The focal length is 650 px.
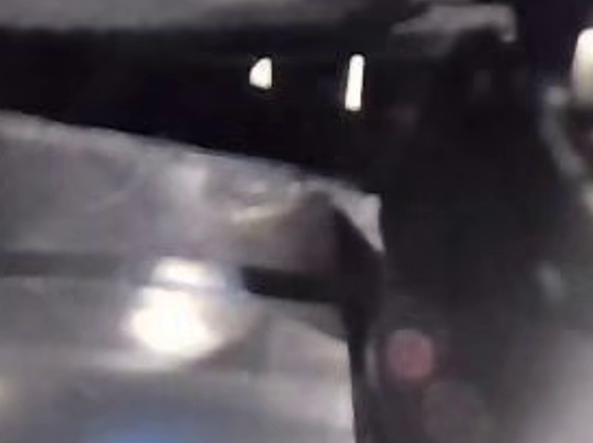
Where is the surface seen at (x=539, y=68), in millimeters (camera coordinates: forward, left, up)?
(45, -16, 10)

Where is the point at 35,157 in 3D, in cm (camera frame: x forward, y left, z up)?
(7.1, 2.9, 0.7)

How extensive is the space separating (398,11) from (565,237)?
2.1 centimetres

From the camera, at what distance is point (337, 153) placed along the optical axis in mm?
80

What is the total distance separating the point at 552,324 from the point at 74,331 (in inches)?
2.47

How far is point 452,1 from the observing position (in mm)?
50

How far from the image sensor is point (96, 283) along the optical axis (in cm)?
8.2

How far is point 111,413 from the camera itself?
97 mm

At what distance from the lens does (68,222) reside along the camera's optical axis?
77mm

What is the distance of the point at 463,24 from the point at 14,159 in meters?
0.050

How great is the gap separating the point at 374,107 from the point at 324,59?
0.043 feet

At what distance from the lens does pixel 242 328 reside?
8.8 cm

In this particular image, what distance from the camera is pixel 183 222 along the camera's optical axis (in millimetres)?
78

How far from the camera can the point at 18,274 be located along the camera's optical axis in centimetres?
8.0

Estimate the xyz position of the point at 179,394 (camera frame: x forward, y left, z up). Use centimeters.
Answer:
(9.6, 1.7, -2.5)

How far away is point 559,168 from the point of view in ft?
0.141
